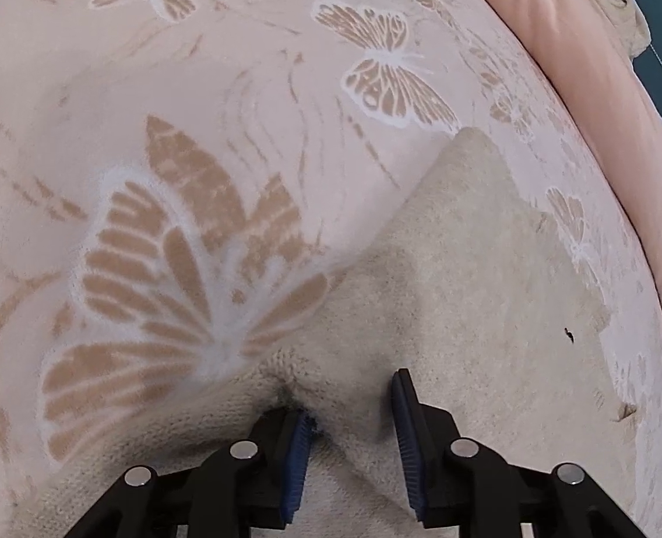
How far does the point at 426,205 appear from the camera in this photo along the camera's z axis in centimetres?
18.0

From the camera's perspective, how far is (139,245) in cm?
10.6

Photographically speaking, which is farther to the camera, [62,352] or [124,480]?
[62,352]

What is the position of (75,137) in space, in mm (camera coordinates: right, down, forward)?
(-93, -48, 99)

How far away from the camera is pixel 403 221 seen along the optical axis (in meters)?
0.169

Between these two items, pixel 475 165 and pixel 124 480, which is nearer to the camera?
pixel 124 480

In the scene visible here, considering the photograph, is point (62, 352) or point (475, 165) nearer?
point (62, 352)

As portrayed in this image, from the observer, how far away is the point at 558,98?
48.8cm

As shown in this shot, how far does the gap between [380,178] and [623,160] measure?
2.073ft

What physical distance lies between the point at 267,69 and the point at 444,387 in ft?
0.559

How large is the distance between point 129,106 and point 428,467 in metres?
0.153

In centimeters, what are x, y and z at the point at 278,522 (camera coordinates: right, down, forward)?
(-1.2, 5.3, 6.2)

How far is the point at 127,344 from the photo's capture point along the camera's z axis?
3.78 inches

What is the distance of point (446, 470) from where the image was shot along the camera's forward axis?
0.229 ft

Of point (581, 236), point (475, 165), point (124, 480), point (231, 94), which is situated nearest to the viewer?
point (124, 480)

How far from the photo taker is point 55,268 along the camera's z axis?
0.289 ft

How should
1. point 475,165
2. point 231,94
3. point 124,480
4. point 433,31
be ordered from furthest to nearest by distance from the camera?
point 433,31
point 475,165
point 231,94
point 124,480

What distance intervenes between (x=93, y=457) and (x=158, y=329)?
4.7 cm

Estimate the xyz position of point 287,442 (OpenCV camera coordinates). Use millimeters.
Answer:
(-11, 42, 79)

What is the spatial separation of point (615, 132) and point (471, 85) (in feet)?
1.469

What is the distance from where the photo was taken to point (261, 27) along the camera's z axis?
0.160 m

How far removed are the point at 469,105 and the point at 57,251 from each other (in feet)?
0.937

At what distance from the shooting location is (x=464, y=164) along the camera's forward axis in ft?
0.691
